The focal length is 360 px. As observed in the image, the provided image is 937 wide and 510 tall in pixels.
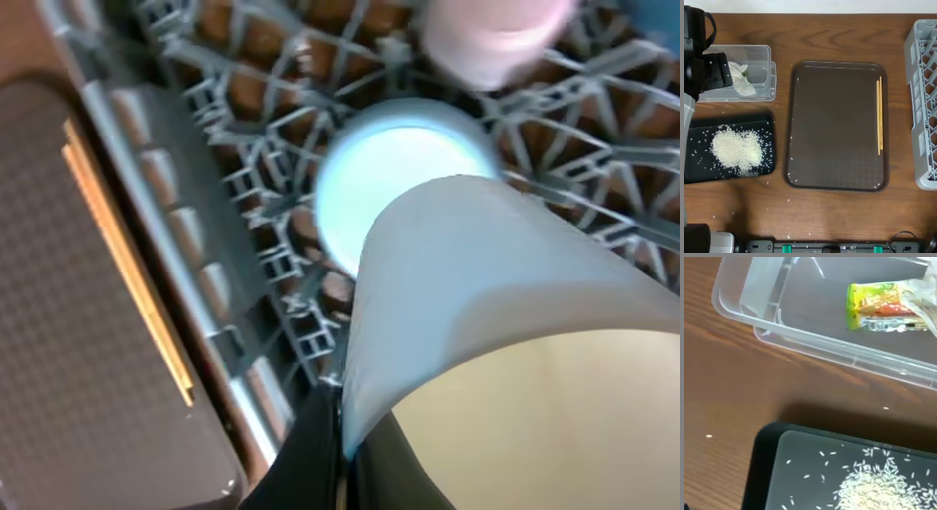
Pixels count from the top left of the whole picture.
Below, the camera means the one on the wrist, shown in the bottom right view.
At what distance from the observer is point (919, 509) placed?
0.343 metres

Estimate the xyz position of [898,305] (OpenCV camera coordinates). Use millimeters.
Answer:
(87, -77, 344)

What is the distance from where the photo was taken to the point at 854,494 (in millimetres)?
364

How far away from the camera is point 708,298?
449 mm

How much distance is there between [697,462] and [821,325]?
21.5cm

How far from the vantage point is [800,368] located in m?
0.403

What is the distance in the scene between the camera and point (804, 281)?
0.411 m

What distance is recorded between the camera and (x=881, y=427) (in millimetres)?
369

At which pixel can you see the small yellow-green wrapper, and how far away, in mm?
[877,307], 353 mm

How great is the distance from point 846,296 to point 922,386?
130 mm

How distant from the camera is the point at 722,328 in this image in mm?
438

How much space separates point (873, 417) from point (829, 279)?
163mm

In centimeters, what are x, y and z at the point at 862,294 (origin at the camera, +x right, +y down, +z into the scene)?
(5.3, -9.1, 35.9)

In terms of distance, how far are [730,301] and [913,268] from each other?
0.196 m

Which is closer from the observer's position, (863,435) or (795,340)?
(863,435)

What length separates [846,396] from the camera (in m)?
0.384

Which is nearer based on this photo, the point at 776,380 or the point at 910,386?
the point at 910,386
